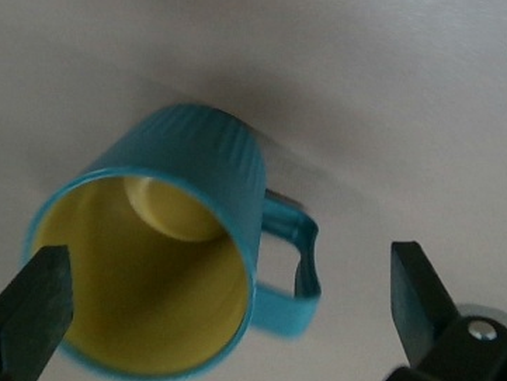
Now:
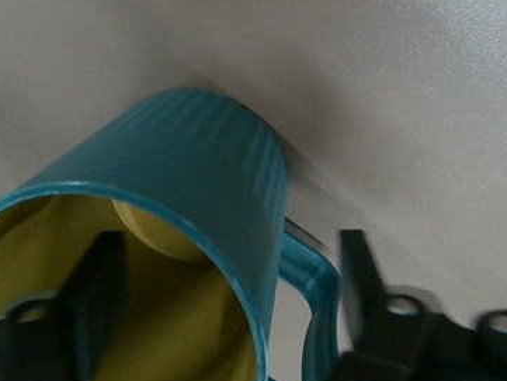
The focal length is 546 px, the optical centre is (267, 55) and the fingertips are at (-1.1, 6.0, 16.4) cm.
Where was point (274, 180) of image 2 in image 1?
[254, 166]
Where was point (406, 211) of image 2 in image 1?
[368, 170]
